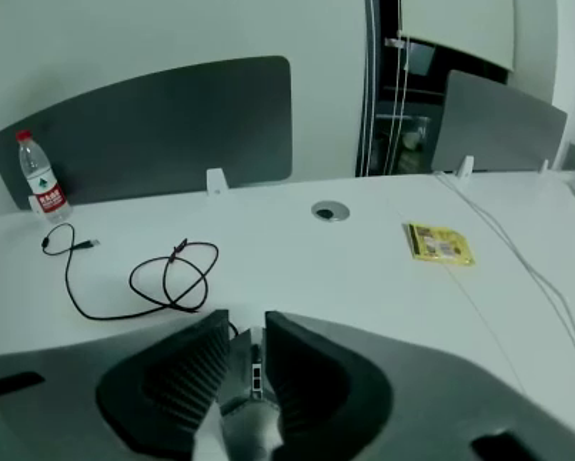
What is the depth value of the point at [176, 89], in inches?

11.2 inches

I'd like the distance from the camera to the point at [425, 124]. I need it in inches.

28.6 inches

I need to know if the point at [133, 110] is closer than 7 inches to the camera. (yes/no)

No

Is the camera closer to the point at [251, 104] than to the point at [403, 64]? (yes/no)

Yes

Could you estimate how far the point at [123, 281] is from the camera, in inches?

9.5 inches

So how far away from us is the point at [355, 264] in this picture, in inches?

11.4 inches

